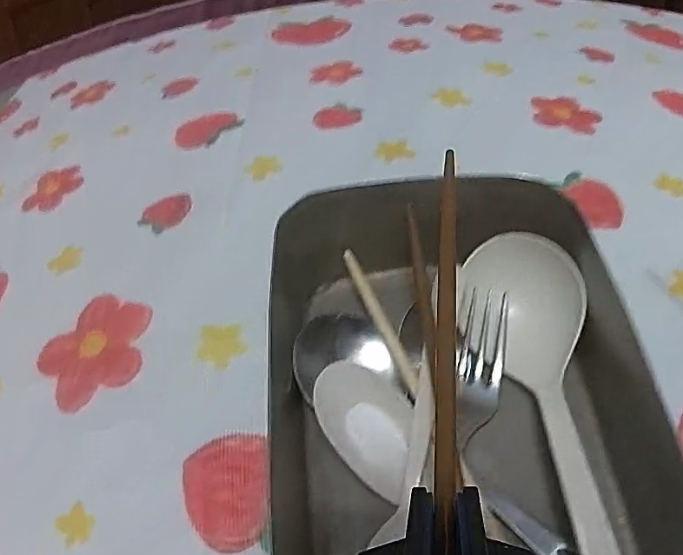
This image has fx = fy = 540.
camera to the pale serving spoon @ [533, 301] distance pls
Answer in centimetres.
20.9 centimetres
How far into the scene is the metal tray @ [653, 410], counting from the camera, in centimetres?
14.5 centimetres
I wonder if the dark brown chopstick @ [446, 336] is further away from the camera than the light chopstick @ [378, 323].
No
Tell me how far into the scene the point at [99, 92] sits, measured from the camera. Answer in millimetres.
486 millimetres
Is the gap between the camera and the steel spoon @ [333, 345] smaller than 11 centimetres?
No
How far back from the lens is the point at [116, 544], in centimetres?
18.2 centimetres
